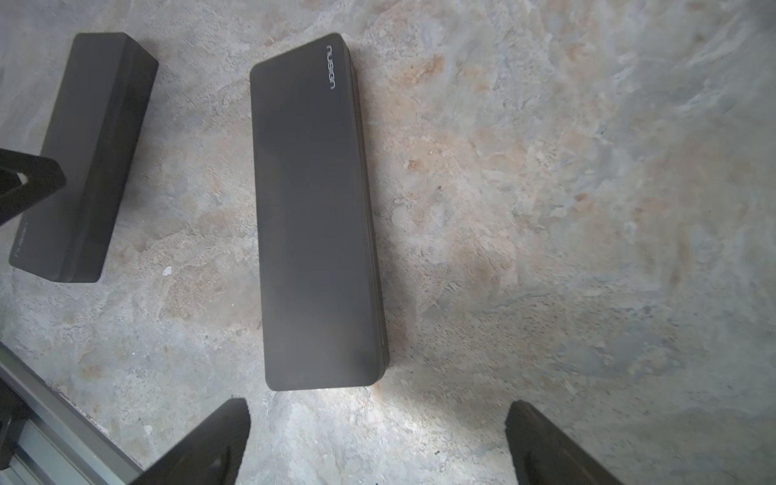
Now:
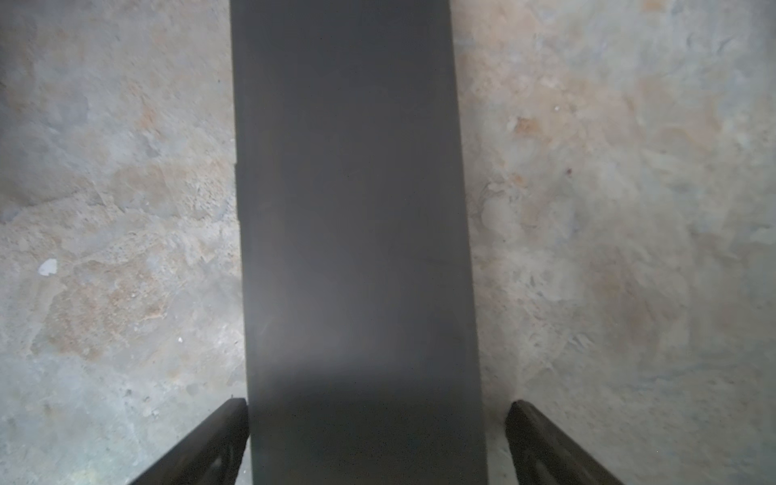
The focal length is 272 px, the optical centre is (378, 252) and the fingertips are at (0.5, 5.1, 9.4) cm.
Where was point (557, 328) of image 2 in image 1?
[438, 280]
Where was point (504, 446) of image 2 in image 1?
[410, 354]
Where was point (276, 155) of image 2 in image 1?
[277, 197]
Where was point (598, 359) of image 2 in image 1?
[463, 296]
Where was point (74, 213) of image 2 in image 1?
[180, 240]
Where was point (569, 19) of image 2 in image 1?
[435, 101]
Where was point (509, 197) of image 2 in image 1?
[406, 206]
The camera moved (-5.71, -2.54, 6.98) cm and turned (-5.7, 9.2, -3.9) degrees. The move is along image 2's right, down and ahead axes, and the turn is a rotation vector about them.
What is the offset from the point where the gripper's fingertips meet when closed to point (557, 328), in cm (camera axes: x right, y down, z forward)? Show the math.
In image 1: (438, 280)
Lens distortion: small
Without the rotation = (438, 280) rotated by (5.7, -9.2, 3.9) degrees = (392, 255)
Shift in x = 392 - 557 = -165 px
Pixels from centre = 392 - 378 = 14 px
Depth = (focal length × move right - pixels from centre × move ahead) / shift = (272 × (-5.71) - 14 × 6.98) / (-165) = (-1553.12 - 97.72) / (-165) = -1650.84 / (-165) = 10.0 cm
Right of the camera ≈ 6.6 cm
Down from the camera ≈ 2.6 cm
Offset = (right, down, depth) - fingertips = (6.6, 2.6, 10.0) - (0.5, 5.1, 9.4) = (6.1, -2.5, 0.6) cm
Would the fingertips close on that exact spot? no
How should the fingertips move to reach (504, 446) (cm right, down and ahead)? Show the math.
In image 1: (410, 354)
Lens distortion: small
Without the rotation = (410, 354) rotated by (5.7, -9.2, 3.9) degrees = (360, 324)
Shift in x = 360 - 504 = -144 px
Pixels from centre = 360 - 378 = -18 px
Depth = (focal length × move right - pixels from centre × move ahead) / shift = (272 × (-5.71) - (-18) × 6.98) / (-144) = (-1553.12 - (-125.64)) / (-144) = -1427.48 / (-144) = 9.9 cm
Right of the camera ≈ 4.6 cm
Down from the camera ≈ 6.6 cm
Offset = (right, down, depth) - fingertips = (4.6, 6.6, 9.9) - (0.5, 5.1, 9.4) = (4.1, 1.5, 0.5) cm
Would the fingertips close on that exact spot? maybe
